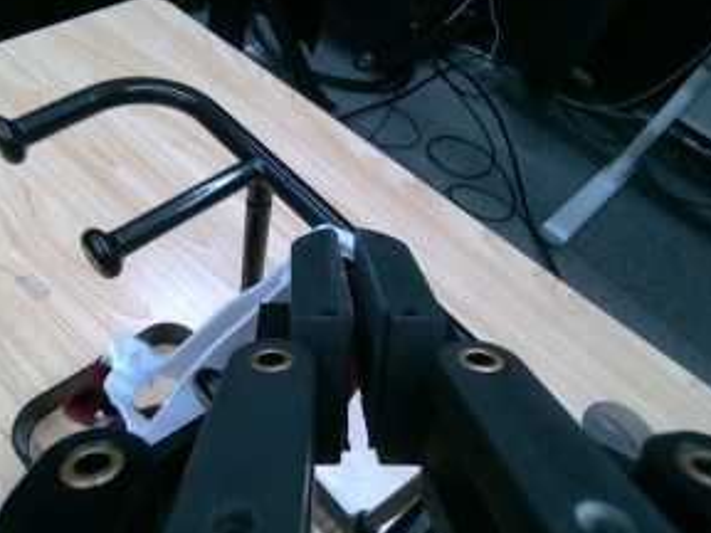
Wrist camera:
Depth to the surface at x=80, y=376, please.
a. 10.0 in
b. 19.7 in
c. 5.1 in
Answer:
a
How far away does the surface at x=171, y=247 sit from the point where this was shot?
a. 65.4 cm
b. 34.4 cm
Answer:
b
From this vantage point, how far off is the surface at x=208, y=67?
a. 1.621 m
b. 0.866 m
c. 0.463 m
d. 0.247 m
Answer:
c
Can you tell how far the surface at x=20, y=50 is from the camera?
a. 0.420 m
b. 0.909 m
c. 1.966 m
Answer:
a
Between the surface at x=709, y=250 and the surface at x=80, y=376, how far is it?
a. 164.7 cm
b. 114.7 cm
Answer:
a
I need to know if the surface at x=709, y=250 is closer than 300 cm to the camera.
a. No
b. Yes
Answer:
b
